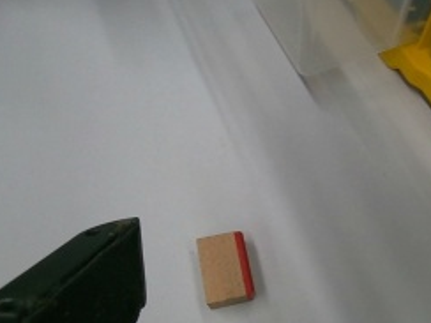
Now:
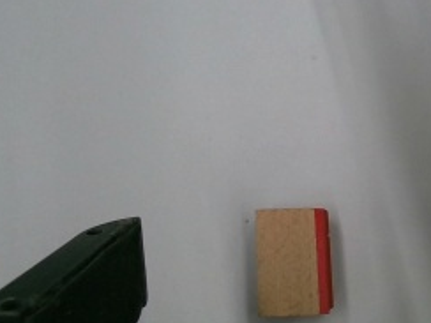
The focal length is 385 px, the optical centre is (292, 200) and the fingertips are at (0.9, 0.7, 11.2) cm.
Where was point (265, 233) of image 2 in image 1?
[204, 252]
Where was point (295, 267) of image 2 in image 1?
[226, 269]
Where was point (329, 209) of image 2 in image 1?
[244, 231]
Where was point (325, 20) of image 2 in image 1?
[228, 121]
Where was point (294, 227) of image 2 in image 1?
[222, 245]
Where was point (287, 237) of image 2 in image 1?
[218, 252]
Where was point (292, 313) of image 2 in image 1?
[228, 297]
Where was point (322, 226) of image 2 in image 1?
[240, 242]
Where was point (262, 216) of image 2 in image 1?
[201, 242]
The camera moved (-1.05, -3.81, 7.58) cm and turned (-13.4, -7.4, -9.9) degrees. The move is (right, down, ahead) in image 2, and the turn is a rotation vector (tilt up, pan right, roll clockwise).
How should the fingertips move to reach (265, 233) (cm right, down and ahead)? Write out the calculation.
In image 1: (204, 252)
Lens distortion: small
Without the rotation = (204, 252) rotated by (13.4, 7.4, 9.9) degrees = (255, 150)
Disparity in y = 150 - 233 = -83 px
Pixels from centre = 150 - 200 = -50 px
Depth = (focal length * move down - pixels from centre * move ahead) / disparity = (385 * (-3.81) - (-50) * 7.58) / (-83) = (-1466.85 - (-379)) / (-83) = -1087.85 / (-83) = 13.1 cm
Right of the camera = (x - centre x) * depth / focal length = (265 - 292) * 13.1 / 385 = -0.9 cm
Down from the camera = (y - centre y) * depth / focal length = (233 - 200) * 13.1 / 385 = 1.1 cm
From the fingertips = (right, down, depth) - fingertips = (-0.9, 1.1, 13.1) - (0.9, 0.7, 11.2) = (-1.8, 0.4, 1.9) cm
Between the fingers? no
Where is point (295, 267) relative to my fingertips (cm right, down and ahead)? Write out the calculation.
In image 1: (226, 269)
Lens distortion: small
Without the rotation = (226, 269) rotated by (13.4, 7.4, 9.9) degrees = (274, 170)
Disparity in y = 170 - 267 = -97 px
Pixels from centre = 170 - 200 = -30 px
Depth = (focal length * move down - pixels from centre * move ahead) / disparity = (385 * (-3.81) - (-30) * 7.58) / (-97) = (-1466.85 - (-227.4)) / (-97) = -1239.45 / (-97) = 12.8 cm
Right of the camera = (x - centre x) * depth / focal length = (295 - 292) * 12.8 / 385 = 0.1 cm
Down from the camera = (y - centre y) * depth / focal length = (267 - 200) * 12.8 / 385 = 2.2 cm
From the fingertips = (right, down, depth) - fingertips = (0.1, 2.2, 12.8) - (0.9, 0.7, 11.2) = (-0.8, 1.5, 1.6) cm
Between the fingers? no
